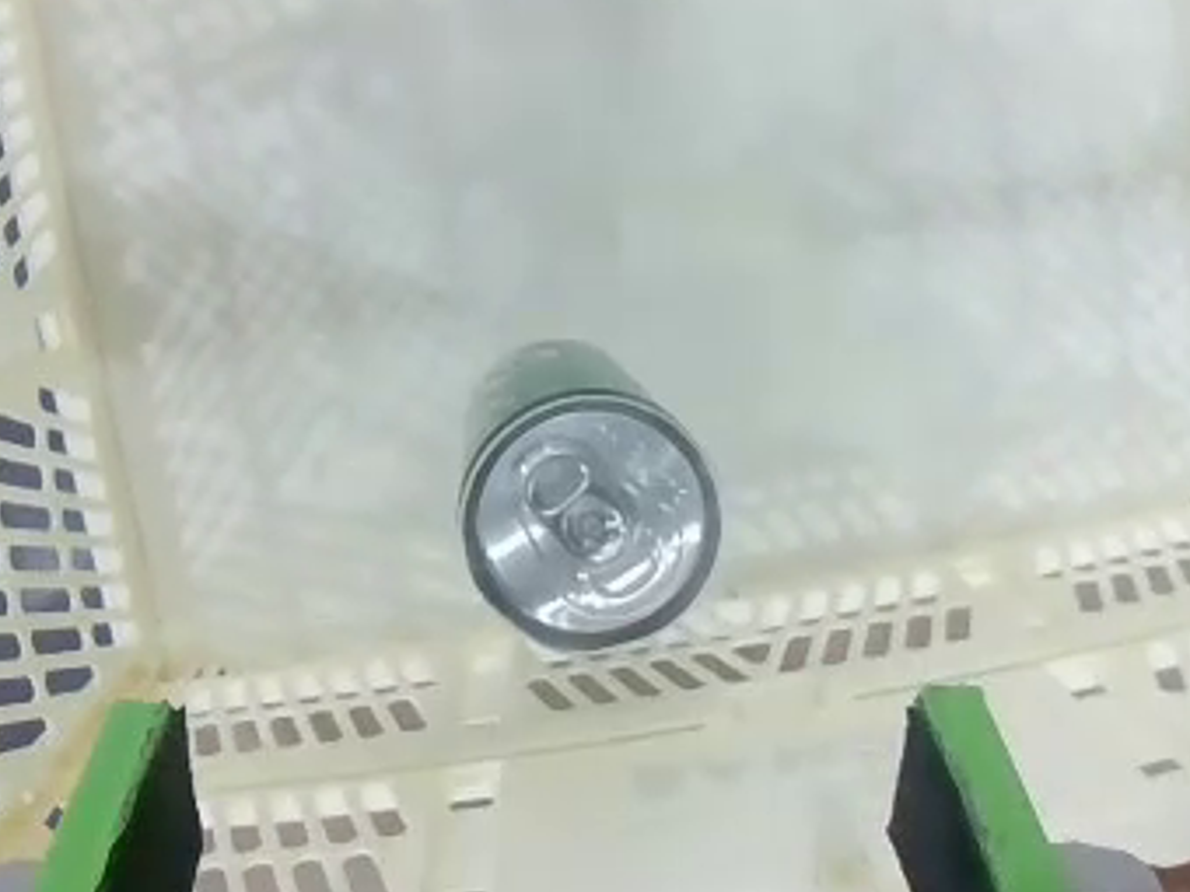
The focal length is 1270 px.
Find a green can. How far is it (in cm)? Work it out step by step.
Location: (589, 505)
Edges: (459, 514), (707, 472)
Apparent span = √((707 - 459)² + (514 - 472)²) = 252 px
Actual span ≈ 4.9 cm
Distance = focal length × actual span / apparent span = 1270 × 4.9 / 252 = 24.7 cm
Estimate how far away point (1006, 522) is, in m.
0.366
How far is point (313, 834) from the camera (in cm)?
26.9
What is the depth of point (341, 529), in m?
0.380
